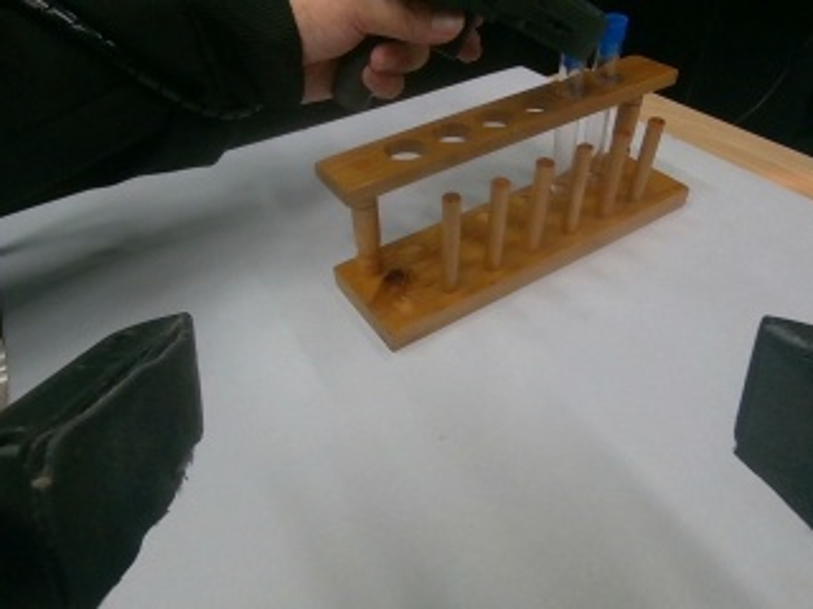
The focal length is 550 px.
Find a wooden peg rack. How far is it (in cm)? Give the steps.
Pixel: (420, 280)
Endpoints: (355, 255), (653, 153)
Apparent span = √((653 - 355)² + (255 - 153)²) = 315 px
True span ≈ 19.4 cm
Depth = focal length × true span / apparent span = 550 × 19.4 / 315 = 33.9 cm
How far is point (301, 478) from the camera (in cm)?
24.6
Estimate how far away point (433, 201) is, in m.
0.40
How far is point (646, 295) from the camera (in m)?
0.32
